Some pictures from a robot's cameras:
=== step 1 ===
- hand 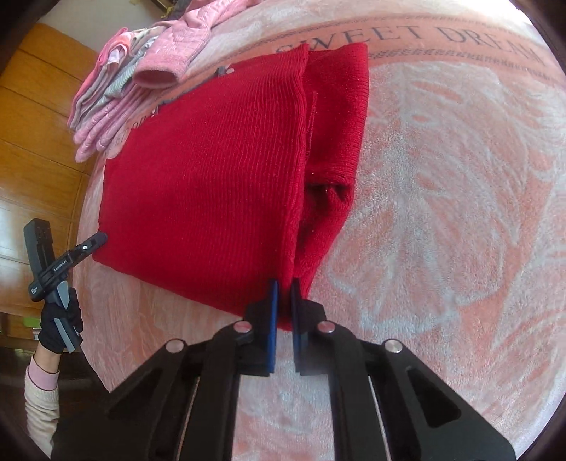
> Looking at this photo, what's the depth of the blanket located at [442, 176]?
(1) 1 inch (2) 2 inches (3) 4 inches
(3) 4 inches
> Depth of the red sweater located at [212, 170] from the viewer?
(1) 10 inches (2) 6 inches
(2) 6 inches
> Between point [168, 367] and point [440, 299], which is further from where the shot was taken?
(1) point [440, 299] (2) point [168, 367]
(1) point [440, 299]
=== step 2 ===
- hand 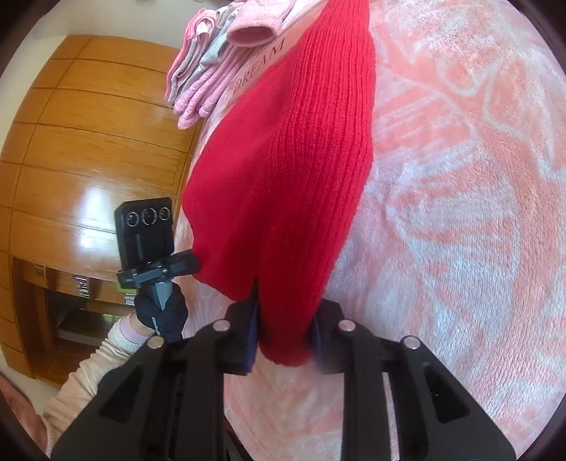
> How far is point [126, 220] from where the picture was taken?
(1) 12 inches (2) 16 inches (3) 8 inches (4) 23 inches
(3) 8 inches
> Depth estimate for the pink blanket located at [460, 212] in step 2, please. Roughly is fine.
3 inches
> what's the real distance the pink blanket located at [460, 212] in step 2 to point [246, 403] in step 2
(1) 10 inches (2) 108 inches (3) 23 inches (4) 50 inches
(1) 10 inches
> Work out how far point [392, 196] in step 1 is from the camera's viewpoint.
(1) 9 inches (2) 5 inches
(2) 5 inches
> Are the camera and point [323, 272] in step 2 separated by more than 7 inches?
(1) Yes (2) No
(2) No
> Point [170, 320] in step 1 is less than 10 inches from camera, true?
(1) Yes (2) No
(1) Yes
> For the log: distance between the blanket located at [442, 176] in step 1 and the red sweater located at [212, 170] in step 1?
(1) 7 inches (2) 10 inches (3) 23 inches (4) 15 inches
(1) 7 inches
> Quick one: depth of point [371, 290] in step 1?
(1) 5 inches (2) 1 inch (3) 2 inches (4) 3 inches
(1) 5 inches
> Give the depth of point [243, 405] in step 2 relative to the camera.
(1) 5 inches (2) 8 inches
(2) 8 inches
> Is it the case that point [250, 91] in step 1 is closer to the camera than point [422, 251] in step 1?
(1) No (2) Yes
(1) No
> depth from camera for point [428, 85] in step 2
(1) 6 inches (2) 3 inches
(2) 3 inches
